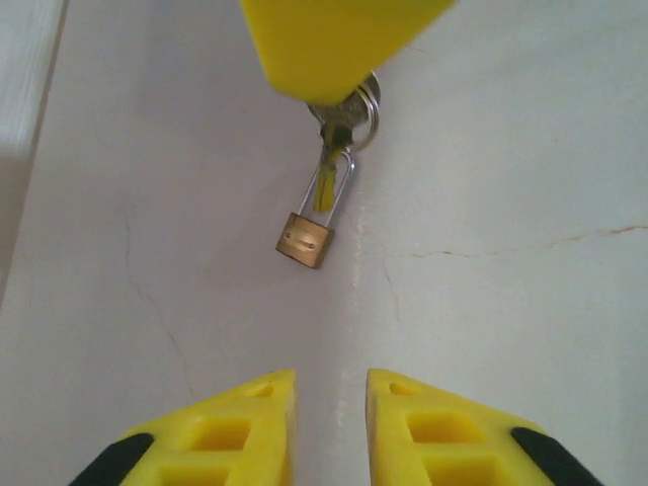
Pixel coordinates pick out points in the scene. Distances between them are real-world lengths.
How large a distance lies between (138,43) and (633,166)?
0.440 meters

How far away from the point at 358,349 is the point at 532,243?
10.4cm

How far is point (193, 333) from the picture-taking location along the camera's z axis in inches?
11.38

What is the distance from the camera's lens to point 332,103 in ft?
0.272

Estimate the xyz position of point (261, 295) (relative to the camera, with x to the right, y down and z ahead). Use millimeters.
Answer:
(-41, 35, 263)

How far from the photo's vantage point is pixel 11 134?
0.488 metres

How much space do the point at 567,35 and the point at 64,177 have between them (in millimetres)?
476

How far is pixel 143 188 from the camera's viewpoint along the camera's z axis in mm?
356

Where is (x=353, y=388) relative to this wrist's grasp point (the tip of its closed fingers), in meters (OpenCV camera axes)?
(0.014, 0.045, 0.124)

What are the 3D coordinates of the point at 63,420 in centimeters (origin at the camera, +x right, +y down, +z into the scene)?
(-23.5, 16.0, 35.4)

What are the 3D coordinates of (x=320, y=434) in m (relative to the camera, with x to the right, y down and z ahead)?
(-0.002, 0.108, 0.223)

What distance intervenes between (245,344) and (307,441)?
0.072 metres

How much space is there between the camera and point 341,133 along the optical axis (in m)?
0.092

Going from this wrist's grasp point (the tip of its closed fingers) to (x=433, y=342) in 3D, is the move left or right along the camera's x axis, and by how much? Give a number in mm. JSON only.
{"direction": "right", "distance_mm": 53}

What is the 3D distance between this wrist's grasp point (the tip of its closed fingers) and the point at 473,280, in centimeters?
12.6

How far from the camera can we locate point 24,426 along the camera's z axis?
1.262 feet

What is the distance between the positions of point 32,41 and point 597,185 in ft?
2.108

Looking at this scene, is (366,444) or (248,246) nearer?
(366,444)

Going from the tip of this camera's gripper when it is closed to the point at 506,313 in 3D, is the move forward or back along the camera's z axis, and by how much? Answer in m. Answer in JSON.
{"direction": "forward", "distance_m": 0.092}

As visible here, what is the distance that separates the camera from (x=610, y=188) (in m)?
0.173

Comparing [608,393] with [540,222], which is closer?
[608,393]

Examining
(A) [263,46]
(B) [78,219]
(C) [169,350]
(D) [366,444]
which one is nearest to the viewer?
(A) [263,46]

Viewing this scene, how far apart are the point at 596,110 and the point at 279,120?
189mm

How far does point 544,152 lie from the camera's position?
190mm

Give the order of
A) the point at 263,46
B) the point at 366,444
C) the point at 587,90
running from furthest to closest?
the point at 366,444 > the point at 587,90 > the point at 263,46

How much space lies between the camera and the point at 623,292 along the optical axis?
164 millimetres
